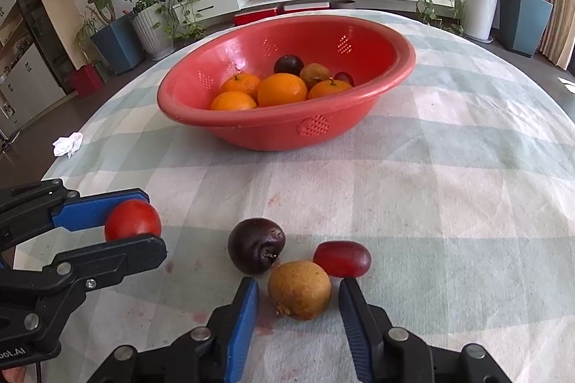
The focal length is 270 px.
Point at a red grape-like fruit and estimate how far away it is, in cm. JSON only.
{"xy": [343, 258], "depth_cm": 12.1}
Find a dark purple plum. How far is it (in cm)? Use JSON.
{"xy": [256, 243], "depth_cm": 12.7}
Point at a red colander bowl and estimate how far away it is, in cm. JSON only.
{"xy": [318, 127], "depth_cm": 14.9}
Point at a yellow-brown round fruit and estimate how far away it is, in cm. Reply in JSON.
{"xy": [299, 290], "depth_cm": 10.8}
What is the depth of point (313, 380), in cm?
10.5
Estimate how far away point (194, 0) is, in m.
1.31
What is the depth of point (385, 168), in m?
0.16
